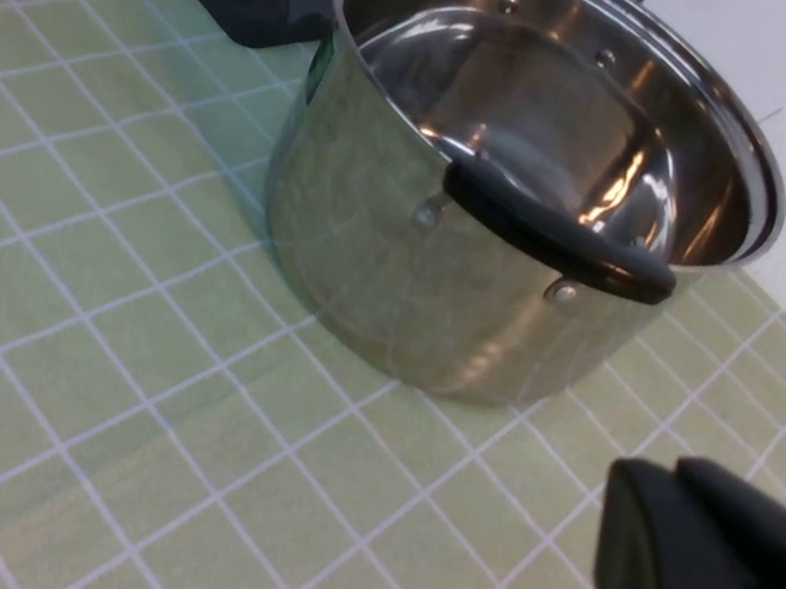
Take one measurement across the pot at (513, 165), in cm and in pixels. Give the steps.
Physical size: about 24.7 cm
Opposite edges: (274, 244), (697, 55)
Size in pixels = sqrt((697 - 274)^2 + (244 - 55)^2) = 463 px
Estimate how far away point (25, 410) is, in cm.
34.6
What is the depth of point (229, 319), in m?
0.411
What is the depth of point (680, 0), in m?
0.606
